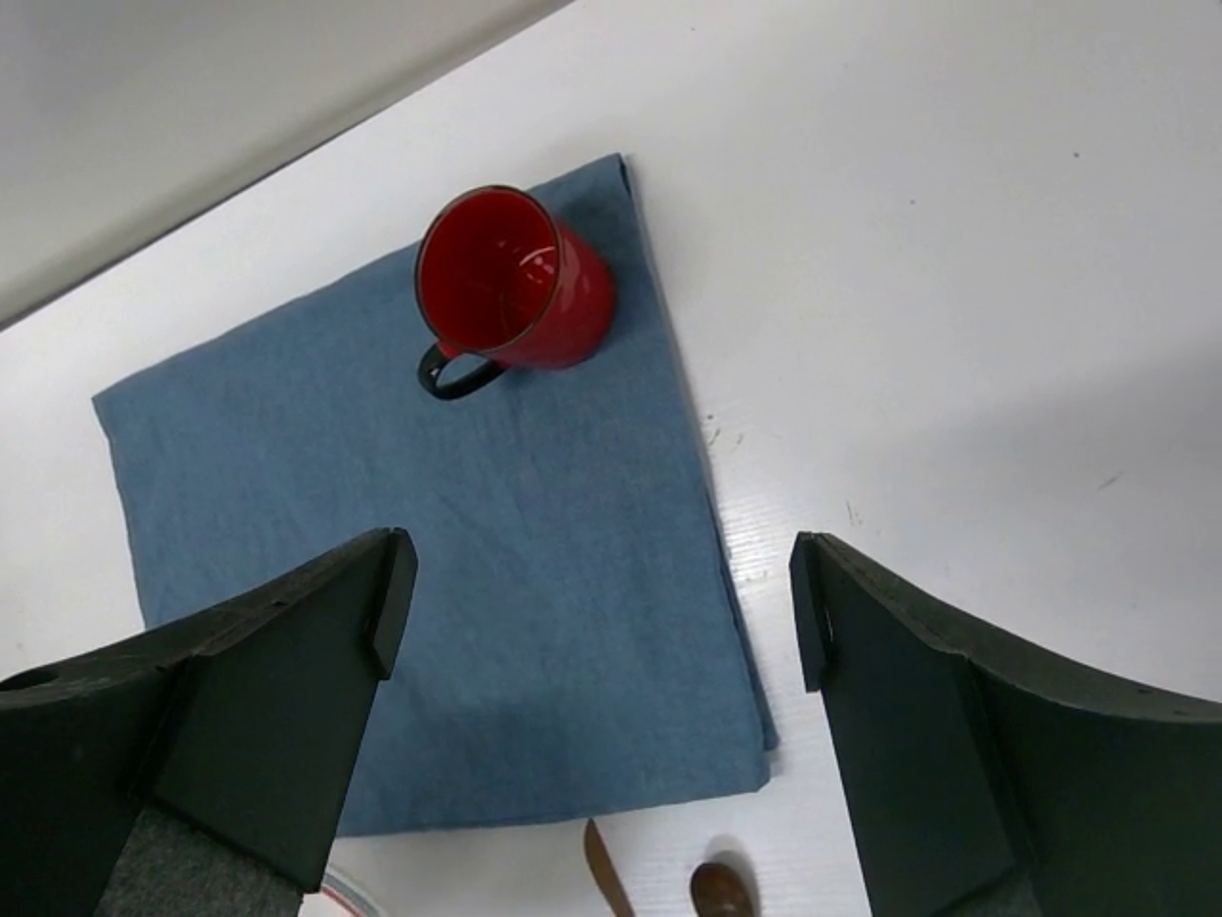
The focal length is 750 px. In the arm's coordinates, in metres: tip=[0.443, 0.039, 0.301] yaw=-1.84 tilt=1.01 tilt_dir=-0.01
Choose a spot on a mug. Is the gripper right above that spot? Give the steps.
Mug: at (526, 277)
Spot straight below the gripper: (818, 531)
Offset right in the image ≈ -0.174 m
Offset up in the image ≈ 0.157 m
Image right, in the arm's axes = (cos(yaw), sin(yaw)) = (cos(-1.84), sin(-1.84)) = (-0.266, -0.964)
Image up, in the arm's axes = (-sin(yaw), cos(yaw)) = (0.964, -0.266)
Move = offset right × image right + offset up × image up = -0.174 × (-0.266, -0.964) + 0.157 × (0.964, -0.266) = (0.198, 0.126) m
Goal = tip + move = (0.443, 0.039) + (0.198, 0.126) = (0.641, 0.165) m
Distance to move = √(0.198² + 0.126²) = 0.235 m
Lined up (within 0.02 m)? 0.235 ≥ 0.02, so no
